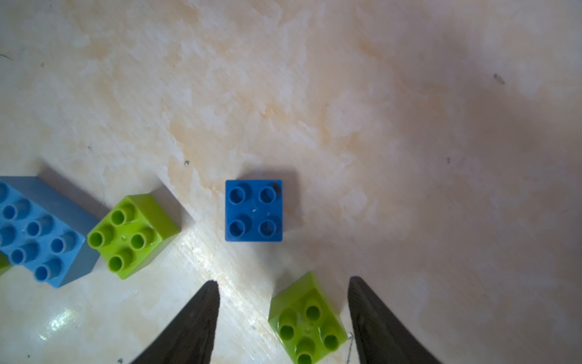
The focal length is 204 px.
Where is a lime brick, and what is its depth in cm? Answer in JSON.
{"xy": [307, 318], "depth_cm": 10.2}
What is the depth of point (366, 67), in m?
0.13
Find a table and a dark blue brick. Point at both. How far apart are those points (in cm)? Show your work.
Table: pixel (314, 79), depth ≈ 13.2 cm
Dark blue brick: pixel (253, 210), depth ≈ 11.1 cm
Difference across the image ≈ 8.4 cm
Depth difference = 13.2 - 11.1 = 2.1 cm
Distance = √(difference across the image² + depth difference²) = √(8.4² + 2.1²) = 8.7 cm
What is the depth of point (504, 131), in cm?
12.9
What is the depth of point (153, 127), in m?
0.13
